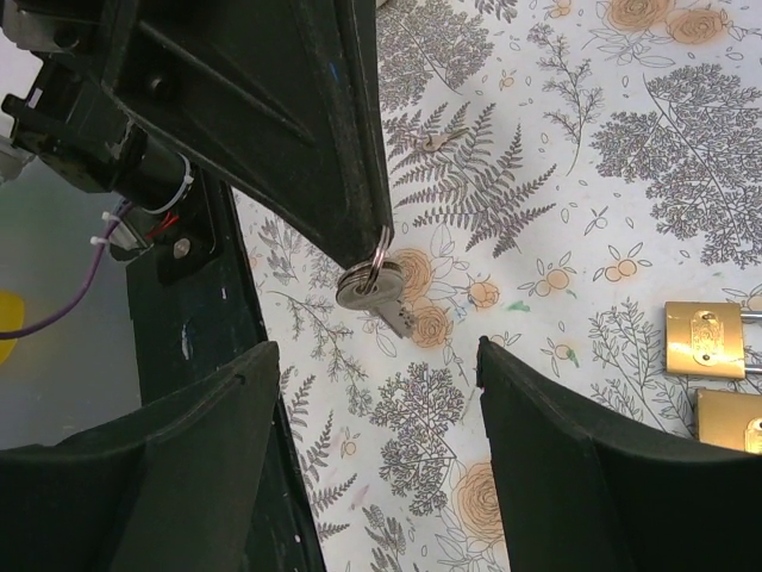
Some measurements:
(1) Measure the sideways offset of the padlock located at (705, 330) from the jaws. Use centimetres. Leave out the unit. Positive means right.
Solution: 15.5
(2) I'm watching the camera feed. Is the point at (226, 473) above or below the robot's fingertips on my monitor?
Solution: below
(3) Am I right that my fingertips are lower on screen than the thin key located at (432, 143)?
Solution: yes
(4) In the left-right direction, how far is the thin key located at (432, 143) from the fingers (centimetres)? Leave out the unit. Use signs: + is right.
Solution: 3.8
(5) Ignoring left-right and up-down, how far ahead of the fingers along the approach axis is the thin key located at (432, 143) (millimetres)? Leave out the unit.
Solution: 222
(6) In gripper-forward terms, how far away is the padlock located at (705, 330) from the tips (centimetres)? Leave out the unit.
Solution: 4.7
